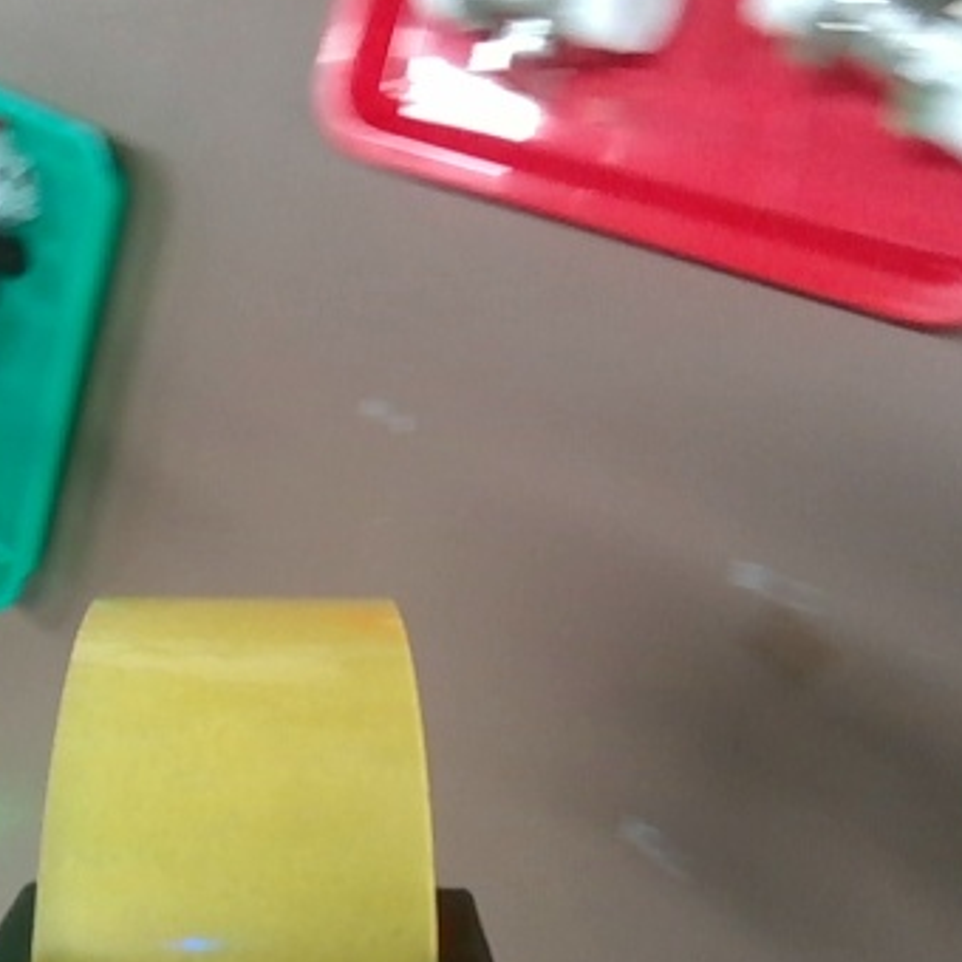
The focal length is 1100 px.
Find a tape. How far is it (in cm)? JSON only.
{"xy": [236, 952], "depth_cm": 12.0}
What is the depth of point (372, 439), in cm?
57.5
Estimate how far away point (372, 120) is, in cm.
52.6
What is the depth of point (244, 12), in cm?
60.3
